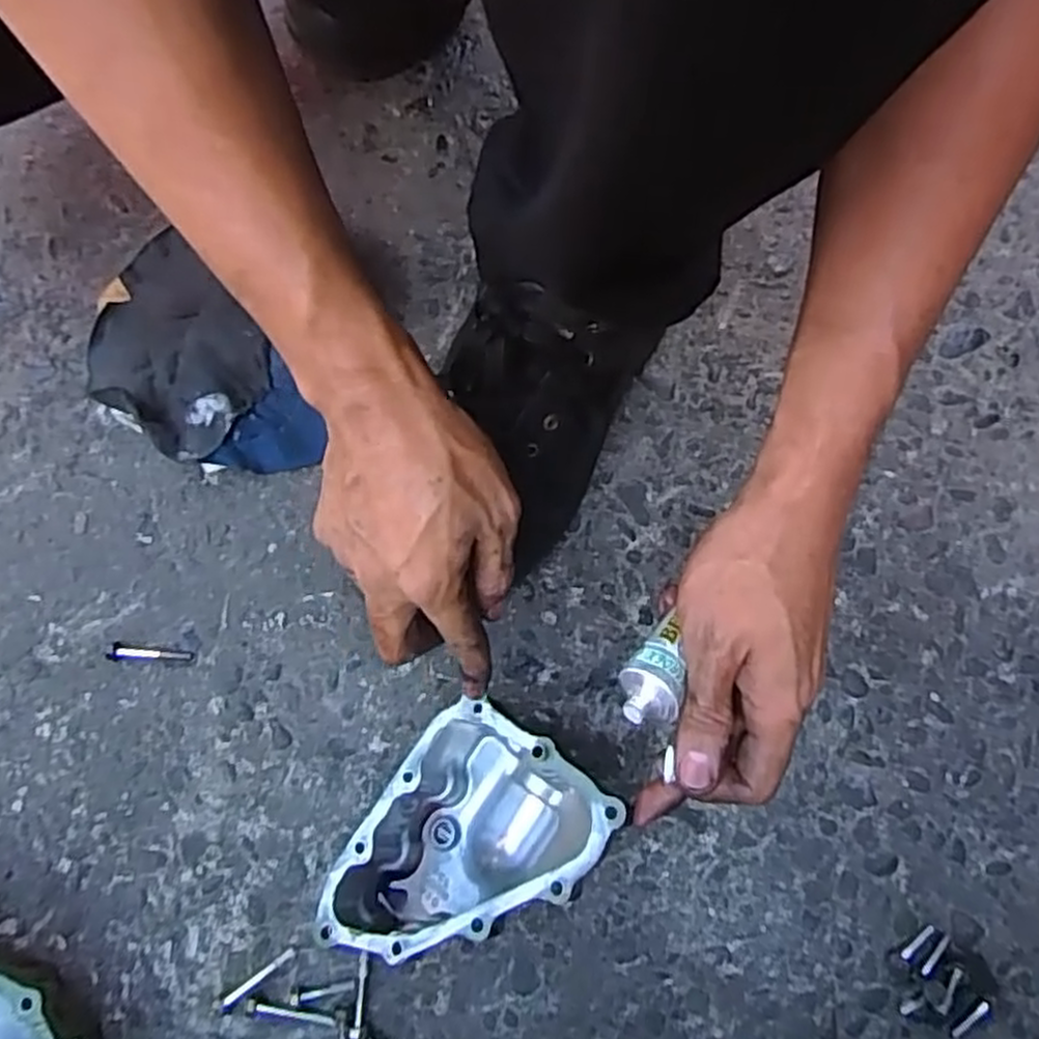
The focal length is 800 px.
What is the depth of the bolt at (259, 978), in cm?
45.3
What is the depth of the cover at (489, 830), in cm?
43.3
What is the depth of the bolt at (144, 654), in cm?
49.0
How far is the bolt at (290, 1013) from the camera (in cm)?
44.7
